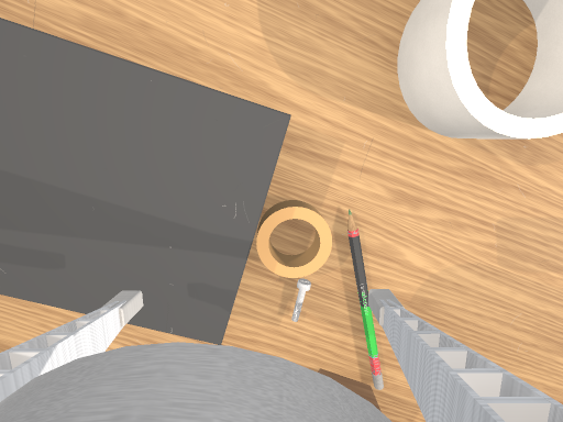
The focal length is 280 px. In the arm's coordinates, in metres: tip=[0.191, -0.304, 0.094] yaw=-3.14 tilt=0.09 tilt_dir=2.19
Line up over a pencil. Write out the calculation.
Pencil: at (363, 301)
Going straight down, the gripper lands at: (259, 245)
Gap right in the picture ~ 0.072 m
Gap up in the picture ~ -0.042 m
Picture right, in the arm's axes = (cos(yaw), sin(yaw)) = (cos(-3.14), sin(-3.14)) = (-1.000, -0.002)
Picture up, in the arm's axes = (-sin(yaw), cos(yaw)) = (0.002, -1.000)
Move = gap right * picture right + gap up * picture up = 0.072 * (-1.000, -0.002) + (-0.042) * (0.002, -1.000) = (-0.072, 0.042) m
Target = tip + move = (0.191, -0.304) + (-0.072, 0.042) = (0.119, -0.262) m
Length of the move = sqrt((-0.072)**2 + 0.042**2) = 0.083 m
Lined up before moving (within 0.02 m)? 0.083 >= 0.02, so no
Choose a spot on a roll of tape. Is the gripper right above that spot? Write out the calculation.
Roll of tape: at (299, 261)
Going straight down, the gripper lands at: (259, 245)
Gap right in the picture ~ 0.026 m
Gap up in the picture ~ -0.007 m
Picture right, in the arm's axes = (cos(yaw), sin(yaw)) = (cos(-3.14), sin(-3.14)) = (-1.000, -0.002)
Picture up, in the arm's axes = (-sin(yaw), cos(yaw)) = (0.002, -1.000)
Move = gap right * picture right + gap up * picture up = 0.026 * (-1.000, -0.002) + (-0.007) * (0.002, -1.000) = (-0.026, 0.007) m
Target = tip + move = (0.191, -0.304) + (-0.026, 0.007) = (0.165, -0.297) m
Length of the move = sqrt((-0.026)**2 + 0.007**2) = 0.027 m
Lined up (within 0.02 m)? 0.027 >= 0.02, so no
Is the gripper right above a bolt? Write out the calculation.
Bolt: at (300, 297)
Going straight down, the gripper lands at: (259, 245)
Gap right in the picture ~ 0.028 m
Gap up in the picture ~ -0.036 m
Picture right, in the arm's axes = (cos(yaw), sin(yaw)) = (cos(-3.14), sin(-3.14)) = (-1.000, -0.002)
Picture up, in the arm's axes = (-sin(yaw), cos(yaw)) = (0.002, -1.000)
Move = gap right * picture right + gap up * picture up = 0.028 * (-1.000, -0.002) + (-0.036) * (0.002, -1.000) = (-0.028, 0.036) m
Target = tip + move = (0.191, -0.304) + (-0.028, 0.036) = (0.163, -0.268) m
Length of the move = sqrt((-0.028)**2 + 0.036**2) = 0.046 m
Lined up (within 0.02 m)? 0.046 >= 0.02, so no
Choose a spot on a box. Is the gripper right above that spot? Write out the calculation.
Box: at (127, 184)
Going straight down, the gripper lands at: (259, 245)
Gap right in the picture ~ -0.064 m
Gap up in the picture ~ 0.050 m
Picture right, in the arm's axes = (cos(yaw), sin(yaw)) = (cos(-3.14), sin(-3.14)) = (-1.000, -0.002)
Picture up, in the arm's axes = (-sin(yaw), cos(yaw)) = (0.002, -1.000)
Move = gap right * picture right + gap up * picture up = -0.064 * (-1.000, -0.002) + 0.050 * (0.002, -1.000) = (0.064, -0.050) m
Target = tip + move = (0.191, -0.304) + (0.064, -0.050) = (0.255, -0.354) m
Length of the move = sqrt(0.064**2 + (-0.050)**2) = 0.081 m
Lined up (within 0.02 m)? 0.081 >= 0.02, so no
